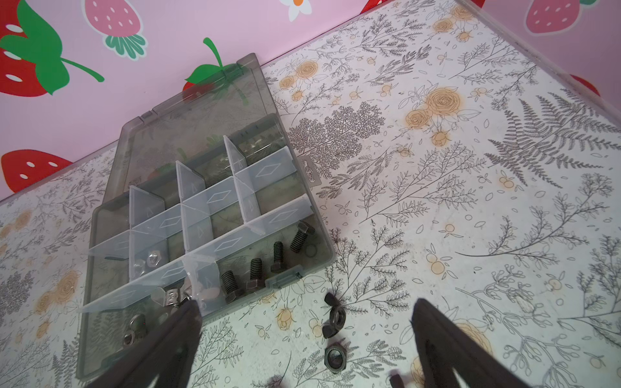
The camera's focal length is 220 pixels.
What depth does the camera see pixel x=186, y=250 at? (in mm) 240 millimetres
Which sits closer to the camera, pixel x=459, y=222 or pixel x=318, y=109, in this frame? pixel x=459, y=222
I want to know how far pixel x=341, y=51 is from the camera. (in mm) 377 millimetres
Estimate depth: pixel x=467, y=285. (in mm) 212 millimetres
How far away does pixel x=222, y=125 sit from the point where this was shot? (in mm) 383 millimetres
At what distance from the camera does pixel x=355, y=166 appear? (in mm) 290 millimetres
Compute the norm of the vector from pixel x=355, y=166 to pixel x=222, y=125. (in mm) 245 millimetres
